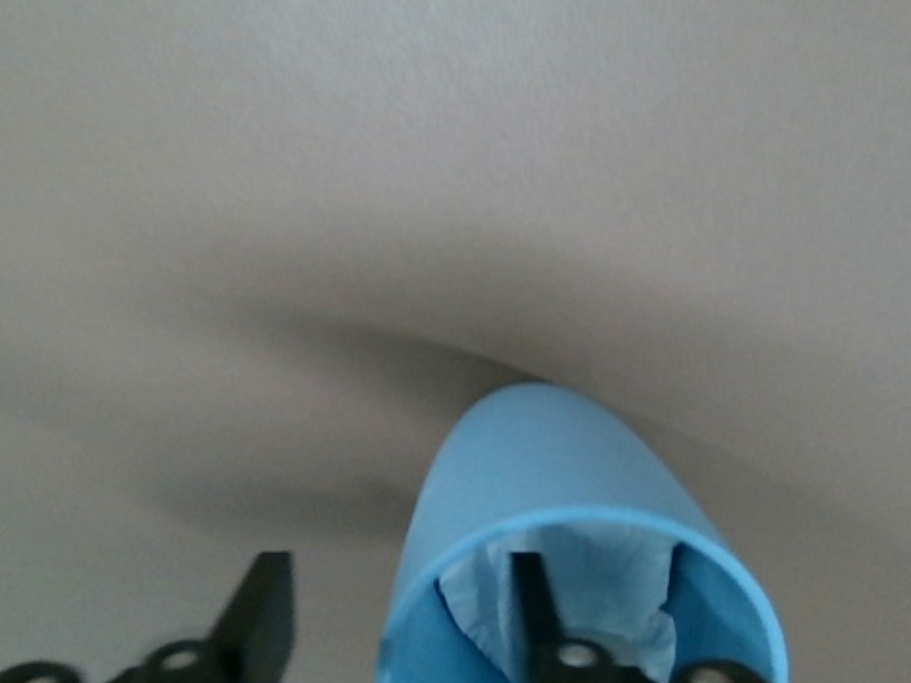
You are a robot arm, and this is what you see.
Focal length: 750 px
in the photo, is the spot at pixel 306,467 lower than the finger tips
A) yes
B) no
B) no
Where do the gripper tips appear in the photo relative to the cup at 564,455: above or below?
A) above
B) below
B) below
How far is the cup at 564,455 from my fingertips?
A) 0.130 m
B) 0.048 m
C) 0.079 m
B) 0.048 m
